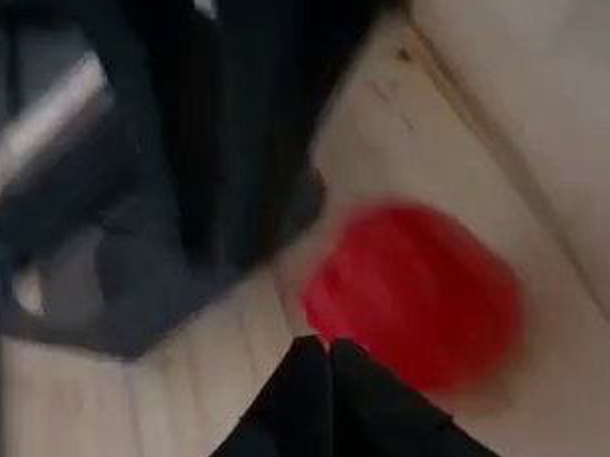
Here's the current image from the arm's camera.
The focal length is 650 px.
Between the red pepper located at (412, 297) and point (299, 247), the distance is 14.7 centimeters.
Between point (8, 426) and point (205, 70), the distance is 38.0 centimeters.
Between point (227, 58) and point (601, 20), the distance is 24.7 centimeters.
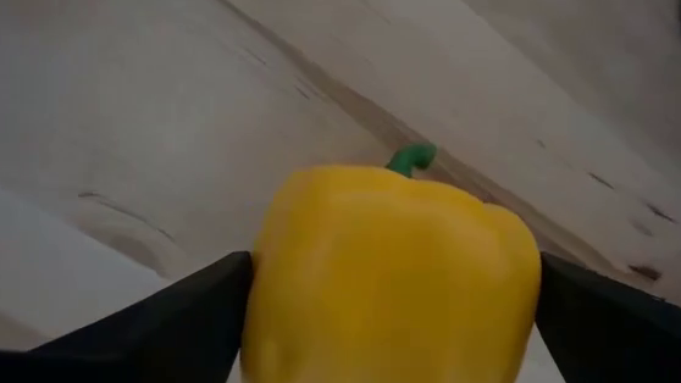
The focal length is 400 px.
Between the yellow pepper located at (387, 281) and point (540, 64), the distance is 10.2 centimeters.
Between point (488, 250) and point (54, 284), the distance is 14.6 centimeters.
Between point (62, 83) and point (450, 360), the distance is 13.8 centimeters.
